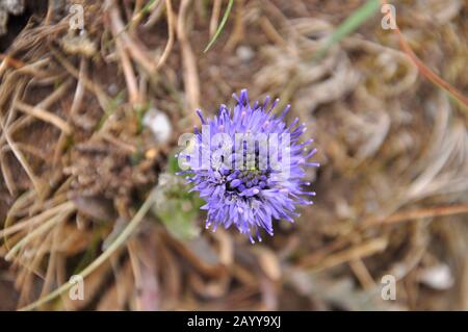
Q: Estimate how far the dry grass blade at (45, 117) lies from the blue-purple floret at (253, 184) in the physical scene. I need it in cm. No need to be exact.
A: 4 cm
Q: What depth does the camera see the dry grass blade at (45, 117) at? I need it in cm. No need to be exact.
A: 12 cm
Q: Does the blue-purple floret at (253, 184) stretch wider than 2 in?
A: No
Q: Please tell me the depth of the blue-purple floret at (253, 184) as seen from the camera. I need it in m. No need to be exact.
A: 0.10 m
